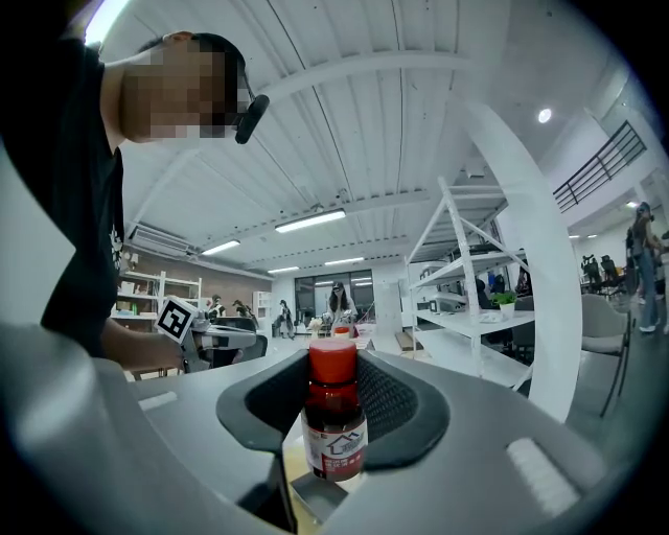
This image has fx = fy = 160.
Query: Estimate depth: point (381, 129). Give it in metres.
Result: It's 1.281 metres away.
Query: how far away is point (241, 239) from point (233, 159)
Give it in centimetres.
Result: Roughly 195.8 centimetres in a straight line.
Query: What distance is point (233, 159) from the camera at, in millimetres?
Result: Point (233, 159) sits about 1450 millimetres away.
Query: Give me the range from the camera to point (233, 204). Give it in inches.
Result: It's roughly 88.2 inches from the lens.
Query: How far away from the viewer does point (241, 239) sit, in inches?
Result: Point (241, 239) sits about 122.2 inches away.
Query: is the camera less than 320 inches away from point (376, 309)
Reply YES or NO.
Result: YES
